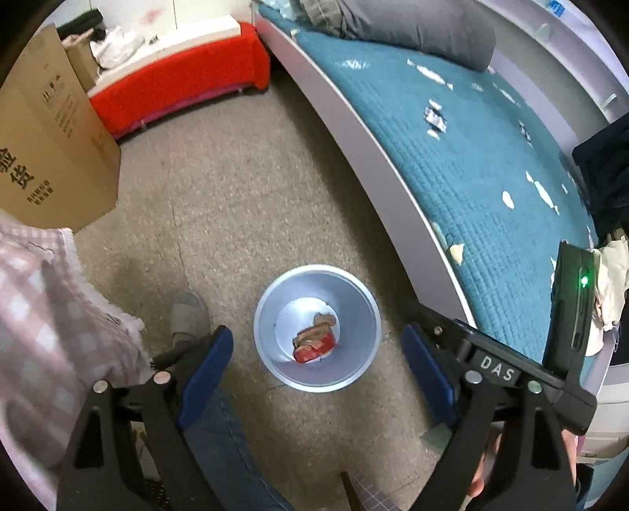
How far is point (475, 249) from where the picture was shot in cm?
34.3

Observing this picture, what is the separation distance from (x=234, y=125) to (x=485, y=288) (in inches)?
41.23

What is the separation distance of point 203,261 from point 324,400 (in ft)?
1.862

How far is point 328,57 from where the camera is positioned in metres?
0.468

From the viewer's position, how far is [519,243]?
1.213 ft

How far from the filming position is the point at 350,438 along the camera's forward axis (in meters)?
0.612

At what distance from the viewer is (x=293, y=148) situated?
87.3 cm

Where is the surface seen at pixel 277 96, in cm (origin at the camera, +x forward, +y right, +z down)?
(95.8, -18.6, -80.5)

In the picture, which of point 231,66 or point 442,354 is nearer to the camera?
point 442,354

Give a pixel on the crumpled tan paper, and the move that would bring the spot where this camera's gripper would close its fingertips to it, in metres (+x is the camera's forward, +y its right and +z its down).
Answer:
(324, 318), offset (0.555, 0.025, 0.128)

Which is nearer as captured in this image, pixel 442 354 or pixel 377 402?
pixel 442 354

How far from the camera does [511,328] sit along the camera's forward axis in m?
0.313

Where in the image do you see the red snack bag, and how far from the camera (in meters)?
(315,348), 0.628 meters

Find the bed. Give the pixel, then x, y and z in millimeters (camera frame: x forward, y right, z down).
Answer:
(464, 165), at (402, 305, -200)

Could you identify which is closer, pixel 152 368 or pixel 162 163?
pixel 152 368

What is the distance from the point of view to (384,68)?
0.482m

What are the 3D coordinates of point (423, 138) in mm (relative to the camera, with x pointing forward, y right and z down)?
(405, 214, -250)

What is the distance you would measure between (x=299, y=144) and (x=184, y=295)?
69.8cm

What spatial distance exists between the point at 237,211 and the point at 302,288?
373 mm

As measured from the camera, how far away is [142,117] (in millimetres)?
718

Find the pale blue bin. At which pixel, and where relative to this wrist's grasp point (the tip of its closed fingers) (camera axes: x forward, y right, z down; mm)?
(354,311), offset (435, 91, 81)
